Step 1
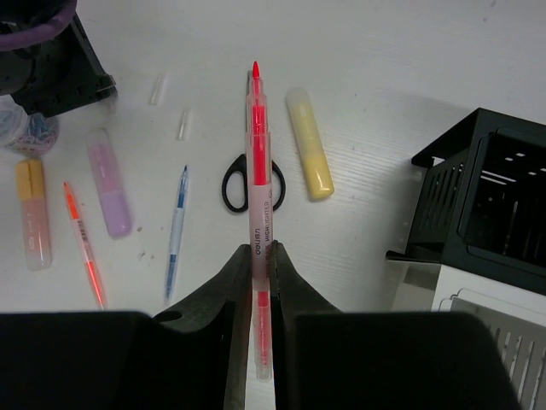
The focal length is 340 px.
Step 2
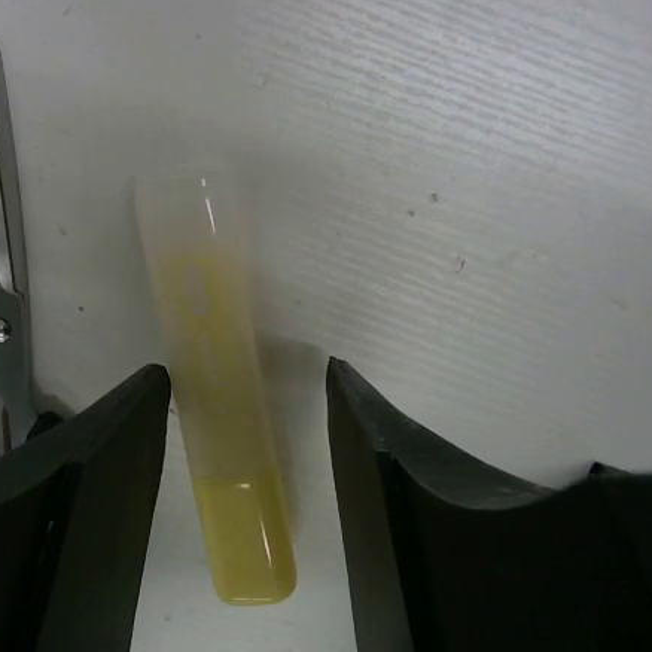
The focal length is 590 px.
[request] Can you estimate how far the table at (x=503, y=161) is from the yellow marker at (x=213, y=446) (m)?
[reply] about 0.102 metres
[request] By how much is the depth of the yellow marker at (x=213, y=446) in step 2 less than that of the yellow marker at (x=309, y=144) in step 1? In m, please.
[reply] 0.192 metres
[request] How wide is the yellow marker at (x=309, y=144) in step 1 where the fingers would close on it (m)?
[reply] about 0.025 metres
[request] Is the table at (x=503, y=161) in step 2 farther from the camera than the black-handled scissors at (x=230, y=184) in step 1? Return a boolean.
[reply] false
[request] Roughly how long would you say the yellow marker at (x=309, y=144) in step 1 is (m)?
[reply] about 0.124 metres
